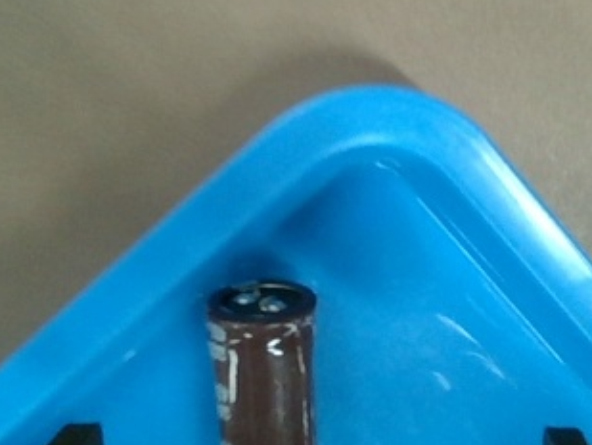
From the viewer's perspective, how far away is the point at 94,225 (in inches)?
8.26

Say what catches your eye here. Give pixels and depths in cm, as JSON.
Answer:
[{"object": "dark electrolytic capacitor", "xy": [265, 401], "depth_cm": 18.5}]

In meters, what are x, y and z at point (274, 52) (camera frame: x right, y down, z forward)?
(-0.005, -0.045, 0.195)

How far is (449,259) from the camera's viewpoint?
0.207 m

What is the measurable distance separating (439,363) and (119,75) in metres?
0.120

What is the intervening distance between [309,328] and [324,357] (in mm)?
35

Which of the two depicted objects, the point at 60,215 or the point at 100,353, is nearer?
the point at 100,353

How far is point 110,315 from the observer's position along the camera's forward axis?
0.184m

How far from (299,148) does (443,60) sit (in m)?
0.052

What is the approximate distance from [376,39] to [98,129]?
7.7cm

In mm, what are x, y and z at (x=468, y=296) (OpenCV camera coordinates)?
(50, 21, 211)

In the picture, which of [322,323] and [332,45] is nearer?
[332,45]

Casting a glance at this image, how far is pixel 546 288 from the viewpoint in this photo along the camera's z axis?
0.586ft

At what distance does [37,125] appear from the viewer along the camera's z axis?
203 millimetres

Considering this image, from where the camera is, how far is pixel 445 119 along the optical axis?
167 millimetres

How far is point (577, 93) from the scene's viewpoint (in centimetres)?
19.5

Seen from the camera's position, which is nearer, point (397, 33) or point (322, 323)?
point (397, 33)

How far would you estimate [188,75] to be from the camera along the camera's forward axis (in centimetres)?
19.7
